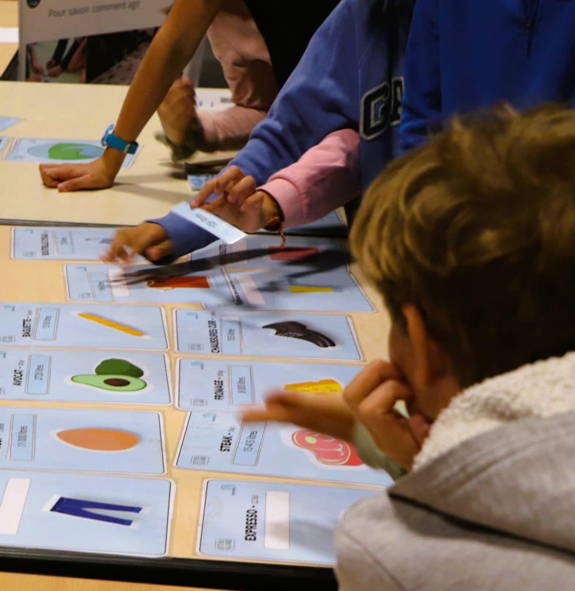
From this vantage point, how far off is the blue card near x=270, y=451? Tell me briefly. 1.27 meters from the camera.
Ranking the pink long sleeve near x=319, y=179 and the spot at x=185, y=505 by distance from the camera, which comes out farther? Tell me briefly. Farther: the pink long sleeve near x=319, y=179
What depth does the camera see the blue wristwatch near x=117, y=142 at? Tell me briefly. 1.95 meters or so.
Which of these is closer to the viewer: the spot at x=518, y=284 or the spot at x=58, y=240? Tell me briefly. It looks like the spot at x=518, y=284 is nearer.
